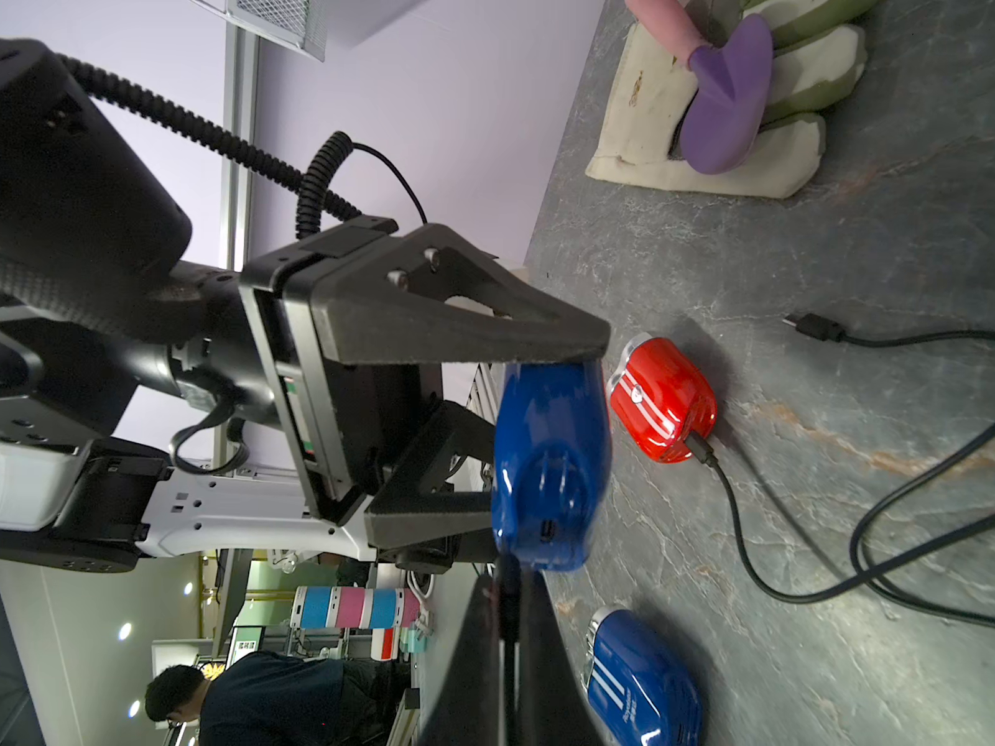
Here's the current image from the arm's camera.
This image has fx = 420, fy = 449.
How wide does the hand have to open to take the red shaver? ~6.0 centimetres
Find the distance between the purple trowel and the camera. ~24.4 centimetres
